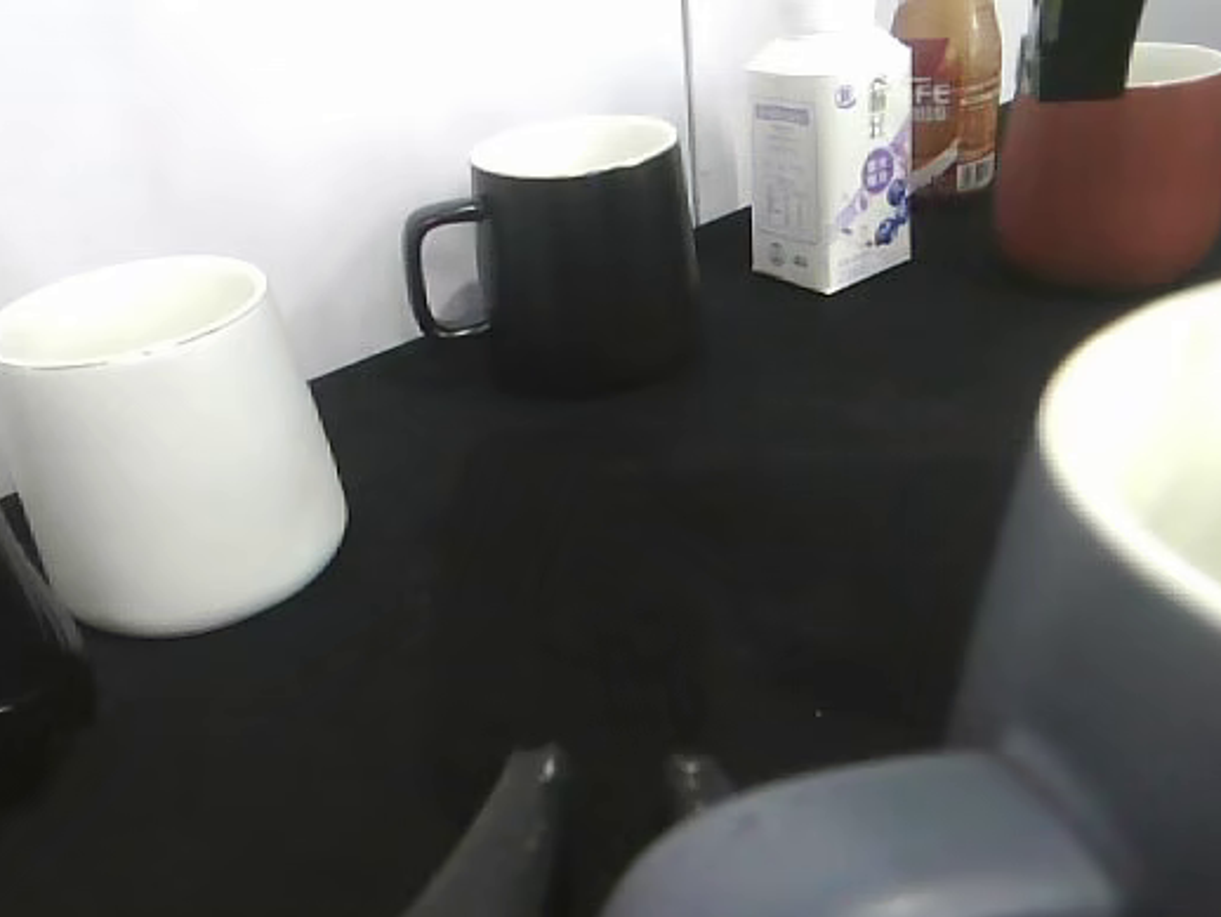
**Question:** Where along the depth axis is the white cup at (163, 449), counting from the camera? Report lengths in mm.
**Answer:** 310 mm.

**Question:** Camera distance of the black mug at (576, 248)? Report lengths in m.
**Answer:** 0.419 m.

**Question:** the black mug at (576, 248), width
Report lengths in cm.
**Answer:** 11.0 cm.

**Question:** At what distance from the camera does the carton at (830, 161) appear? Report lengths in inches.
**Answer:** 18.7 in.

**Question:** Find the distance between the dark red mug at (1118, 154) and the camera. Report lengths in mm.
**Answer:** 439 mm.

